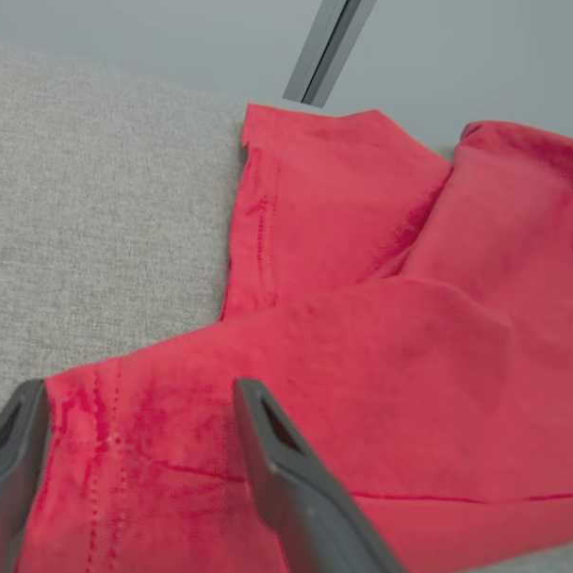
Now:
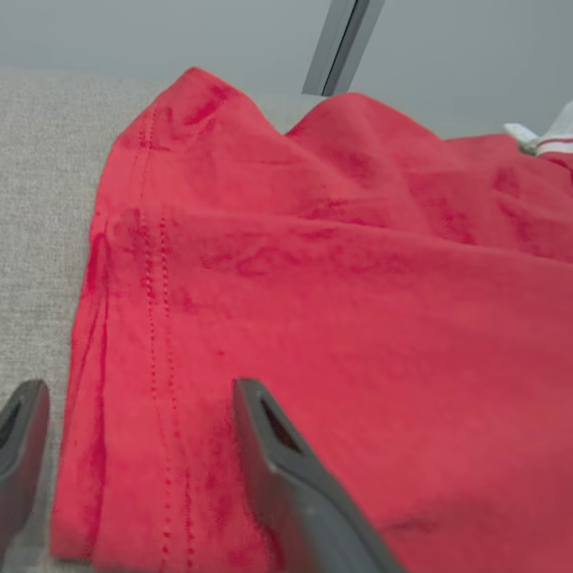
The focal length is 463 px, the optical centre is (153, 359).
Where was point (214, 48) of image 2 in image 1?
[202, 46]
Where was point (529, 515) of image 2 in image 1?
[404, 450]
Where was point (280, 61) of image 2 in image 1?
[264, 66]
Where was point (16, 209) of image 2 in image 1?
out of view
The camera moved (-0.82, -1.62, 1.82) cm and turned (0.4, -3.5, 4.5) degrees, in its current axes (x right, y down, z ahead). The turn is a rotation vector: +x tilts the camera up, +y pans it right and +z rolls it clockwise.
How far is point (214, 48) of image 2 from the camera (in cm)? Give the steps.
Match in image 1: (202, 46)
Lens distortion: too large to triangulate
Depth by eye ≈ 54.3 cm
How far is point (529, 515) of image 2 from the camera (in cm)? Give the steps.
Match in image 1: (404, 450)
Lens distortion: too large to triangulate
Depth by eye ≈ 10.4 cm
